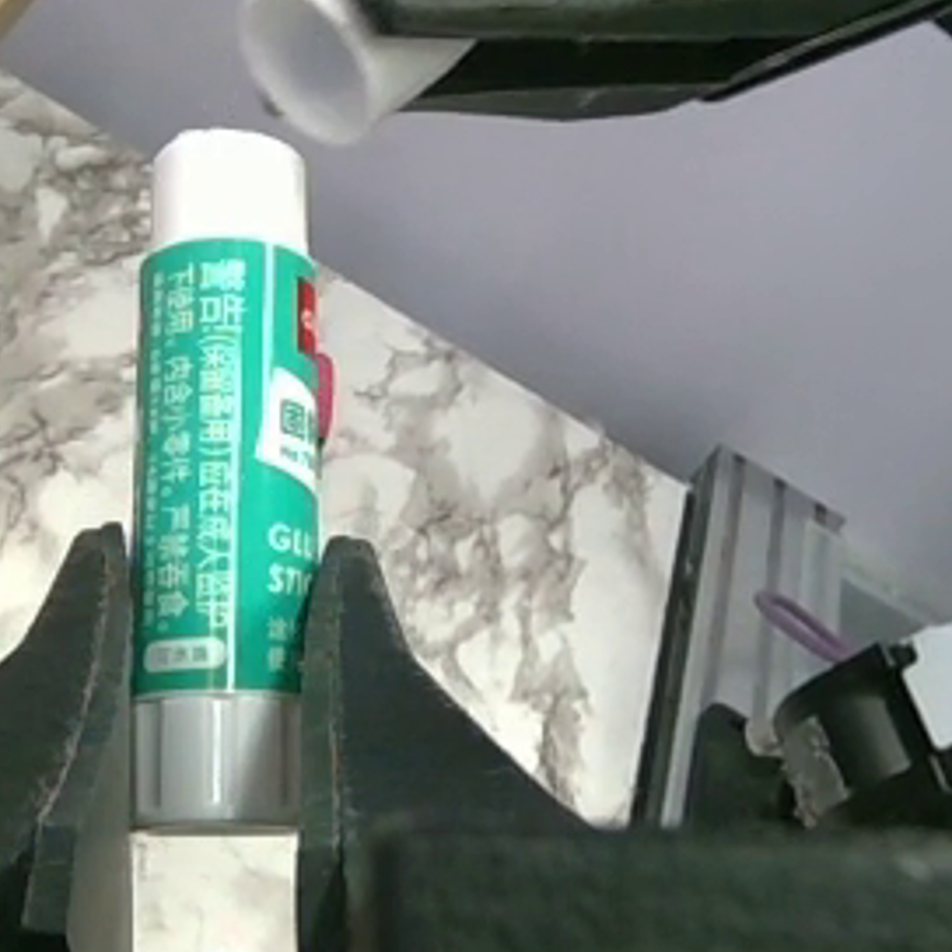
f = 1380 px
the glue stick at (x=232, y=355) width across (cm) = 1.8
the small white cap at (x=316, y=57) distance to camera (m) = 0.155
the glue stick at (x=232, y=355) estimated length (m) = 0.072
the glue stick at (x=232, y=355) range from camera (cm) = 13.8
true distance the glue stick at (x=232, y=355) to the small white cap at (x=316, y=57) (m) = 0.039
